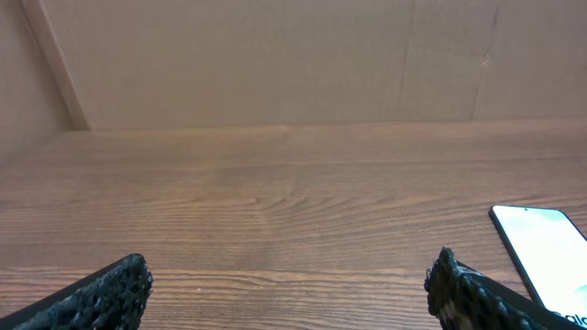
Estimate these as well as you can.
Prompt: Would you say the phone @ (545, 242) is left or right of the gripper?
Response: Right

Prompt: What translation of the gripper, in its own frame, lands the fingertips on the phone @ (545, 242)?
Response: Right 10.1 inches, then down 5.2 inches, then forward 6.6 inches

